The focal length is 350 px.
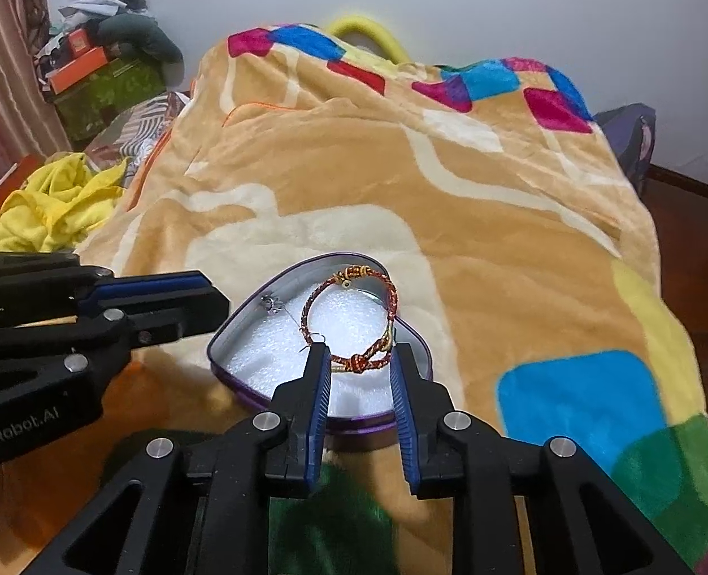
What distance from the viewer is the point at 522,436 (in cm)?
13.9

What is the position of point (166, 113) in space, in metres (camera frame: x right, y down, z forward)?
(-0.557, -0.507, 0.829)

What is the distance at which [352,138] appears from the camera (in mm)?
275

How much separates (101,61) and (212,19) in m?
0.529

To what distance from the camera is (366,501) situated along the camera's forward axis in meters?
0.122

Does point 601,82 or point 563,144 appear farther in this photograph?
point 601,82

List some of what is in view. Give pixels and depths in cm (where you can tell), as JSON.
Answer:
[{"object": "tin", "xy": [226, 339], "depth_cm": 15.6}, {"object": "earring", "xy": [271, 301], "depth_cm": 17.7}, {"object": "bracelet", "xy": [348, 322]}]

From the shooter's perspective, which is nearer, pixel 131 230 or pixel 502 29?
pixel 131 230

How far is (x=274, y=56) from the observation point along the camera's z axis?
47.2 centimetres

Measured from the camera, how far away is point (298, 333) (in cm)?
17.3

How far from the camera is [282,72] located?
0.473 meters

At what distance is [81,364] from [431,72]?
0.755 m

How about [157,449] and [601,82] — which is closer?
[157,449]

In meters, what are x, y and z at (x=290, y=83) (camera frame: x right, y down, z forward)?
(-0.099, -0.311, 0.463)

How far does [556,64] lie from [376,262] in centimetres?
137.1

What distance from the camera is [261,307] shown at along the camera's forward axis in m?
0.173

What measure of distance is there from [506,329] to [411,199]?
0.114 meters

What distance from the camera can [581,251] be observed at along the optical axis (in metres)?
0.207
